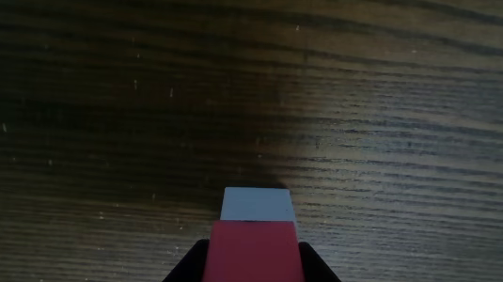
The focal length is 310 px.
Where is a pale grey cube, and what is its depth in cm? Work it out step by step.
Pixel: (256, 204)
Opposite edges: (223, 203), (292, 204)
Span in pixels = sqrt((292 - 223)^2 + (204 - 203)^2) = 69 px
Actual span ≈ 2.5 cm
Distance from the camera = focal length * actual span / span in pixels = 310 * 2.5 / 69 = 11.2 cm
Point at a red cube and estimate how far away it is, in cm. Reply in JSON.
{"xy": [251, 250], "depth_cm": 8.5}
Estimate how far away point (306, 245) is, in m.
0.090
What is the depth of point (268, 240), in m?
0.088
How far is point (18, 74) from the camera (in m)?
0.108
